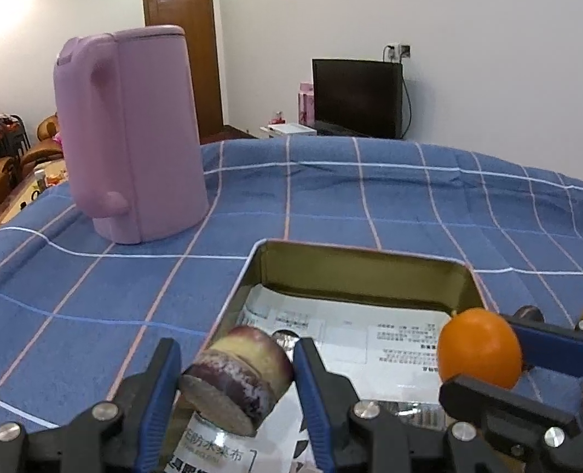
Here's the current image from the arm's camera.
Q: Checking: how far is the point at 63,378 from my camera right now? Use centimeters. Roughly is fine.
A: Maybe 16 cm.
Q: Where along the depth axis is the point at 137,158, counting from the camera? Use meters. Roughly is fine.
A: Somewhere near 0.28 m.
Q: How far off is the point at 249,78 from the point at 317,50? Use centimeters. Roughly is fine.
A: ~137 cm
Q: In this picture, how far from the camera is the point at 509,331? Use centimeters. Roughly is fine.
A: I'd say 11 cm.
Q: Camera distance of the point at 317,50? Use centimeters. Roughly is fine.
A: Depth: 220 cm.
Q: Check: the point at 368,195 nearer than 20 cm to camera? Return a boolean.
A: false
